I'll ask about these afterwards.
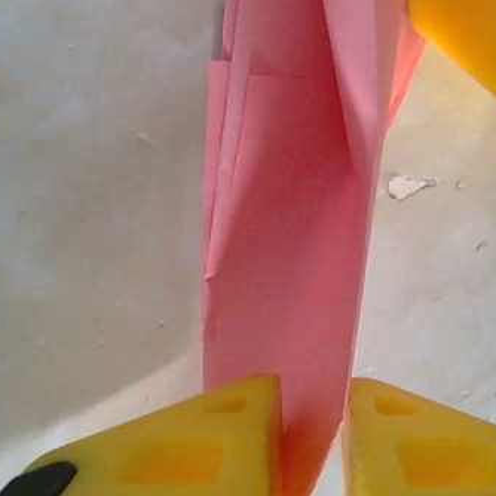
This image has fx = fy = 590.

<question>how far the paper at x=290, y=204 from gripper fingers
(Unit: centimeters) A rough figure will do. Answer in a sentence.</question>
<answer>The Euclidean distance from the gripper fingertips to the paper at x=290, y=204 is 3 centimetres.</answer>
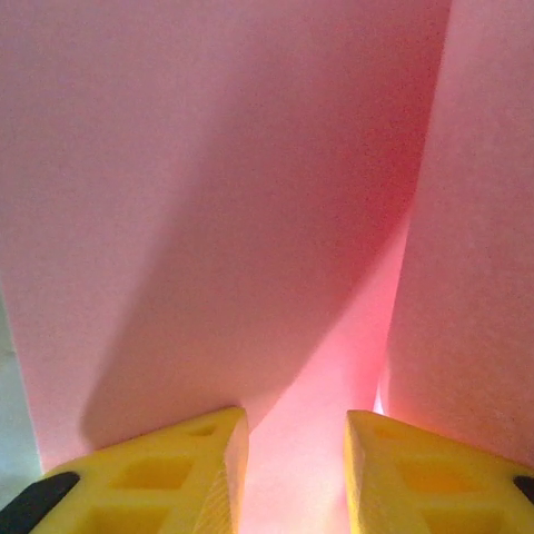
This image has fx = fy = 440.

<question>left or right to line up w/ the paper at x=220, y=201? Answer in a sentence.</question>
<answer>In the photo, the paper at x=220, y=201 is found to the left of the gripper.</answer>
